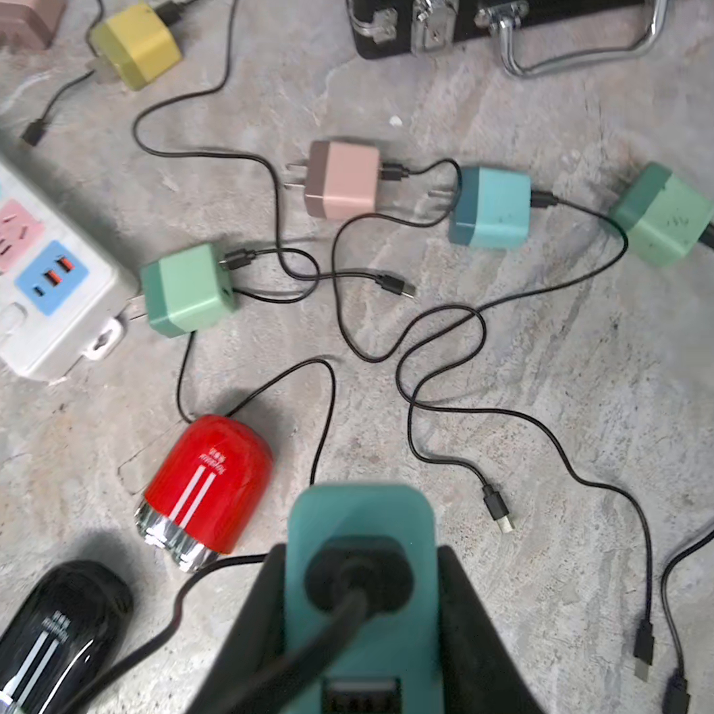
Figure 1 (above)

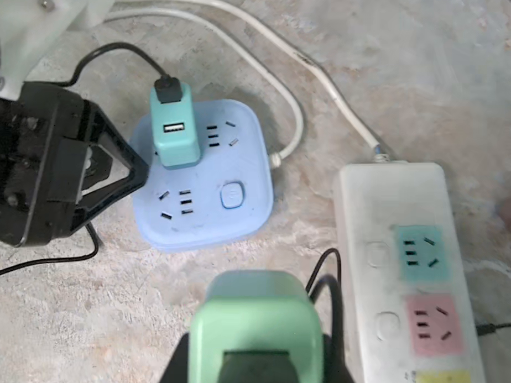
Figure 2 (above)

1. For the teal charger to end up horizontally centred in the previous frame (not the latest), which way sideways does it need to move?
left
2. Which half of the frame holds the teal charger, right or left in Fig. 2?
left
